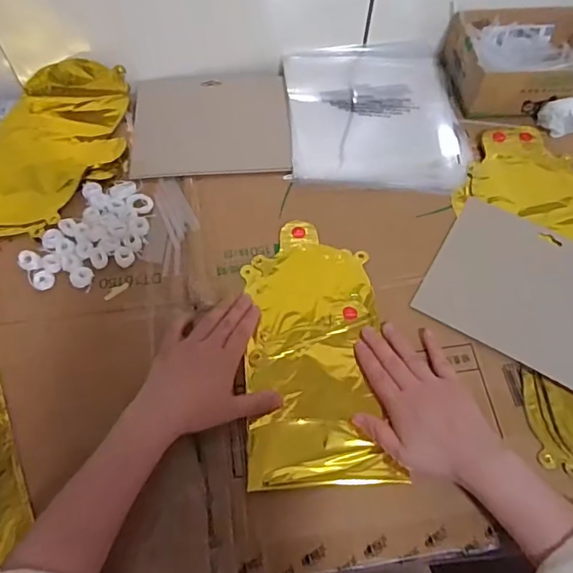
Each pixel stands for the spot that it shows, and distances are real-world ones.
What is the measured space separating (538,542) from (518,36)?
0.616 meters

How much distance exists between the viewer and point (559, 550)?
40.4cm

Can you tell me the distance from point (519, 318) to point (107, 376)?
468 mm

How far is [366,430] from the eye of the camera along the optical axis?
0.477 meters

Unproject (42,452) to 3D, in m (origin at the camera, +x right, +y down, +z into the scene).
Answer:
(-0.216, 0.145, 0.460)

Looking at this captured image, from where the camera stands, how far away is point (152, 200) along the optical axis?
1.900ft

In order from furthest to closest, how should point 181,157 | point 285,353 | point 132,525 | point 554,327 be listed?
point 181,157, point 554,327, point 285,353, point 132,525

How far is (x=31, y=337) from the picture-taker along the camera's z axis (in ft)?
1.660

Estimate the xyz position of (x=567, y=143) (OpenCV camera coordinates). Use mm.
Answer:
(352, -181, 639)

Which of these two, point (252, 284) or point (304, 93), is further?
point (304, 93)

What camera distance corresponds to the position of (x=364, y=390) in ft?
1.633

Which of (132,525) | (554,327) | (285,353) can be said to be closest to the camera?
(132,525)

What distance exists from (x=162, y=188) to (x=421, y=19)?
0.416 m

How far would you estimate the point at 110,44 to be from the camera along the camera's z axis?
2.029 feet

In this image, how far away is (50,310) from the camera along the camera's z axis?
20.50 inches

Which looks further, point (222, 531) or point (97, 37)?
point (97, 37)

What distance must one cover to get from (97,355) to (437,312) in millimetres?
418

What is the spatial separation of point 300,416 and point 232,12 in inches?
19.49

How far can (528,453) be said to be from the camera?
48.1 centimetres

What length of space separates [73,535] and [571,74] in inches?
27.52

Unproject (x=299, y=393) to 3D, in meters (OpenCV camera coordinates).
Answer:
(0.012, 0.100, 0.496)

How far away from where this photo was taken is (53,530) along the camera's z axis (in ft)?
1.210

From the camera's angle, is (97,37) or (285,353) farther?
(97,37)
